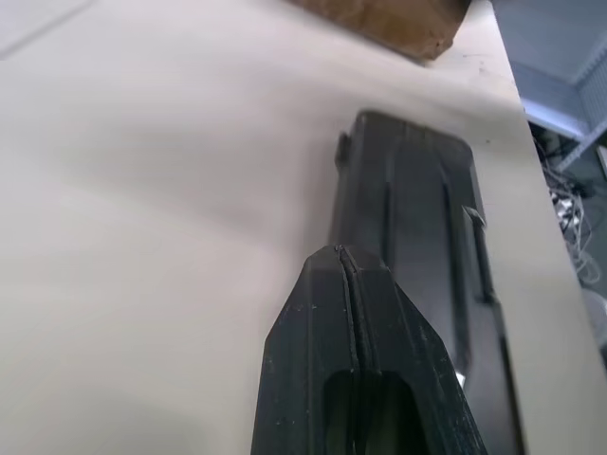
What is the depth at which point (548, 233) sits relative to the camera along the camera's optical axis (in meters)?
0.251

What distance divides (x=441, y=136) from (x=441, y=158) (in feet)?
0.079

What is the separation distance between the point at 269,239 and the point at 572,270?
19.4cm

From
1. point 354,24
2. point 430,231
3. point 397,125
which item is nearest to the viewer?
point 430,231

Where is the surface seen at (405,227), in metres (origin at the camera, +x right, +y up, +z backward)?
(0.049, 0.001, -0.182)

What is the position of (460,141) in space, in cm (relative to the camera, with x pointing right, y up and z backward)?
(10.0, 5.6, -23.9)

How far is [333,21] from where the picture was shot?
375 mm

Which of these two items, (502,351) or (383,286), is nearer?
(383,286)

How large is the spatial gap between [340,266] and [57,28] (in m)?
0.298

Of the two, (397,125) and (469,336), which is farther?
(397,125)

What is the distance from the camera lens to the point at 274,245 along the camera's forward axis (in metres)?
0.186

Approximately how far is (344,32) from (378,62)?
54 millimetres

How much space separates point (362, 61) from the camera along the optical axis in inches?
13.35

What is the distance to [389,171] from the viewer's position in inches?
8.06

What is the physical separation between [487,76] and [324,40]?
177 mm

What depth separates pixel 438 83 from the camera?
34.8 cm

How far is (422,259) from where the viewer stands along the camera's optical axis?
0.172 m

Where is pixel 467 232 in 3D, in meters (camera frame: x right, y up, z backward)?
(0.083, -0.002, -0.190)

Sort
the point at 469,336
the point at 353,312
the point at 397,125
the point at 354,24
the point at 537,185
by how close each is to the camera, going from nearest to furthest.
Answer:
the point at 353,312
the point at 469,336
the point at 397,125
the point at 537,185
the point at 354,24

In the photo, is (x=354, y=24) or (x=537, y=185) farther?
(x=354, y=24)

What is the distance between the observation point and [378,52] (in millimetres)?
359

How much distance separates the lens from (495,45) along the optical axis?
17.55 inches

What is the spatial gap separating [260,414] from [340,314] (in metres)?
0.020
